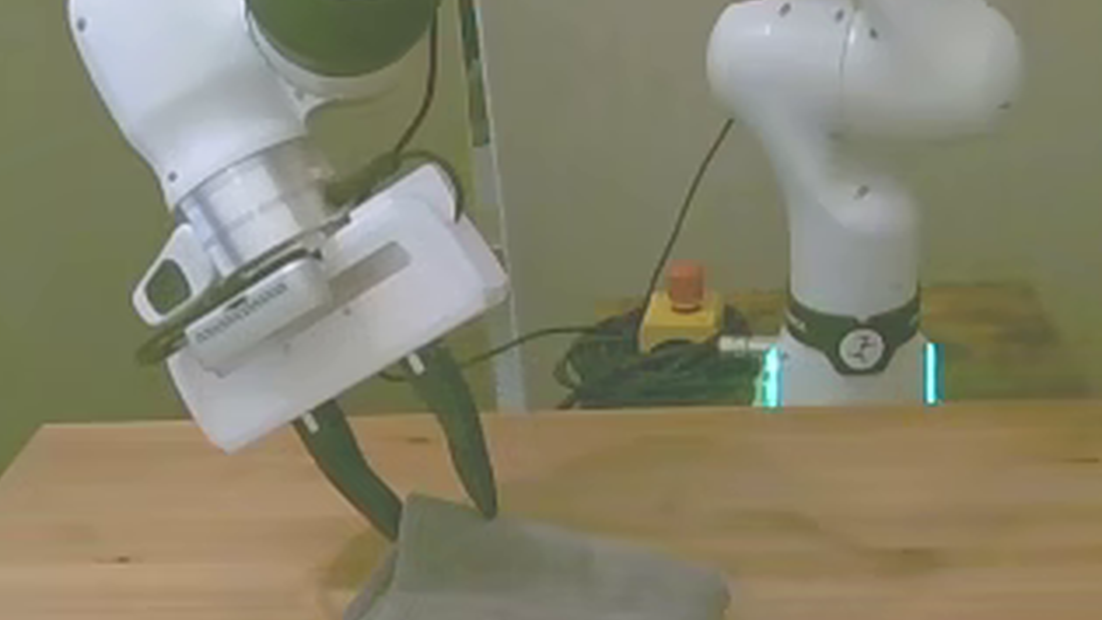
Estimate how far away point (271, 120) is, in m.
0.72
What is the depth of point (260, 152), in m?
0.72
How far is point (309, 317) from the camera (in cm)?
74.5
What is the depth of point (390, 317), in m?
0.73
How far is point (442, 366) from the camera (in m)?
0.75
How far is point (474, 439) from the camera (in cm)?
76.4
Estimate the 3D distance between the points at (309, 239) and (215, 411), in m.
0.12
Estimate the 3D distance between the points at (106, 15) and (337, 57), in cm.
13.2
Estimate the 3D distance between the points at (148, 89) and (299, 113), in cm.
7.6
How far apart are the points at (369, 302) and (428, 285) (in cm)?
3.6
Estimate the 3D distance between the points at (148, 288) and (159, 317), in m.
0.02
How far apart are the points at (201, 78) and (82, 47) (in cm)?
6.7
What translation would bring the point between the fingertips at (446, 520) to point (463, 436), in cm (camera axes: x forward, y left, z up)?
-3.4, -1.5, 4.6
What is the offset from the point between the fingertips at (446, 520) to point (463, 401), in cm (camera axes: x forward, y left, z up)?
-2.5, -1.3, 6.6
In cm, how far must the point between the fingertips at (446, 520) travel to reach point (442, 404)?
7.3
